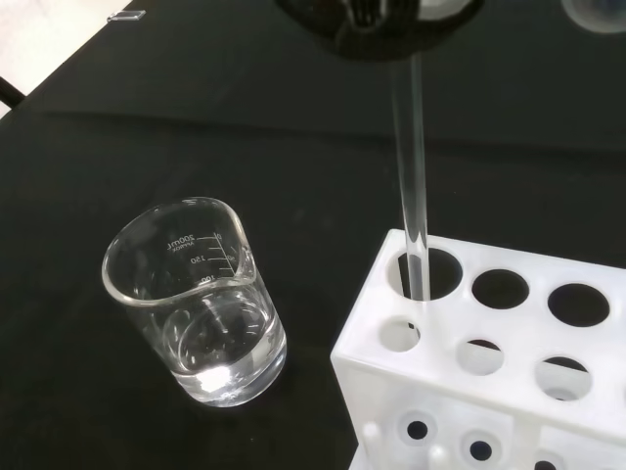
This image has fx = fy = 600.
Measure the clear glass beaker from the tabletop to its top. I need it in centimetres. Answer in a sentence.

It's 10 cm tall.

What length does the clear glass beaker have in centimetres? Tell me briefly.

Roughly 11 cm.

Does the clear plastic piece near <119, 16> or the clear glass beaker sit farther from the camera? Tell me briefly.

The clear plastic piece.

